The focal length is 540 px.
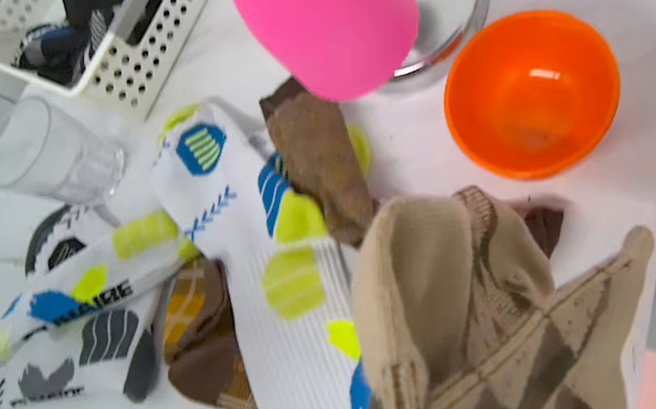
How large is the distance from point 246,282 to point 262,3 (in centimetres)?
23.2

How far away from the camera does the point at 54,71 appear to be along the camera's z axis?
0.648 metres

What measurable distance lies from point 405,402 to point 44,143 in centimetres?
49.6

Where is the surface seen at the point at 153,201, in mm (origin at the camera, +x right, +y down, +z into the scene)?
(-161, -6, 547)

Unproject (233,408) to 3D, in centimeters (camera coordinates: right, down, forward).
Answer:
(-6.2, 13.1, 41.0)

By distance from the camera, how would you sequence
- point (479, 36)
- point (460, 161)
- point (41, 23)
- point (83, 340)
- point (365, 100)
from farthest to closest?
point (41, 23)
point (83, 340)
point (365, 100)
point (460, 161)
point (479, 36)

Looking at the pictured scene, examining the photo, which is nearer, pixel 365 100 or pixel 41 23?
pixel 365 100

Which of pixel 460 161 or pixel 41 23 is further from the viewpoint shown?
pixel 41 23

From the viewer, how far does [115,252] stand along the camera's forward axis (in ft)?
1.640

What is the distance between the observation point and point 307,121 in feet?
1.423

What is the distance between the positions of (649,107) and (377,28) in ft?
0.681

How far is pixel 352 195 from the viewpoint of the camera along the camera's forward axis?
0.398 meters

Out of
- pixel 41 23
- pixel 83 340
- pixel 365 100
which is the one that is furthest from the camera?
pixel 41 23

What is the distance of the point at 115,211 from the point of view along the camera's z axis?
0.566 metres

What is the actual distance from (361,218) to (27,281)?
367mm

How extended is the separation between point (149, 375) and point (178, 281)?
7.2cm

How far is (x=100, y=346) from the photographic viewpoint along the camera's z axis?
1.639ft

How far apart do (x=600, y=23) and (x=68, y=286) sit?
0.475 meters

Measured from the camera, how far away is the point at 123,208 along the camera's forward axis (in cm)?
56.3

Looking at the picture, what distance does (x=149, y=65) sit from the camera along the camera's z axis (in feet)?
1.858

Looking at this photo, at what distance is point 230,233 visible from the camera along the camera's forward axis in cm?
45.7

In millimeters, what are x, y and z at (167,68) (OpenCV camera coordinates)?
(-162, -135, 582)

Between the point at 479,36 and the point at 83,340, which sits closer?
the point at 479,36
